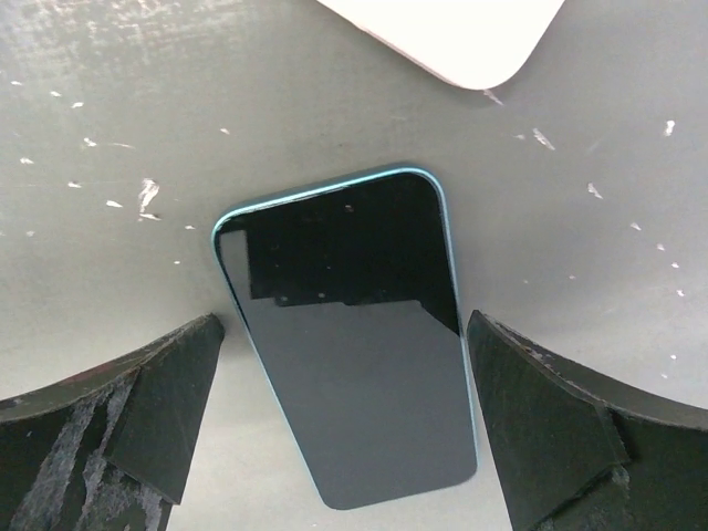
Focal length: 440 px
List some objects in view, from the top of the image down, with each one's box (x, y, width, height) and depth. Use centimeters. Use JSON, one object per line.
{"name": "white plastic object", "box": [319, 0, 245, 90], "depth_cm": 11.0}
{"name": "black smartphone", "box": [212, 166, 265, 344], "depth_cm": 14.2}

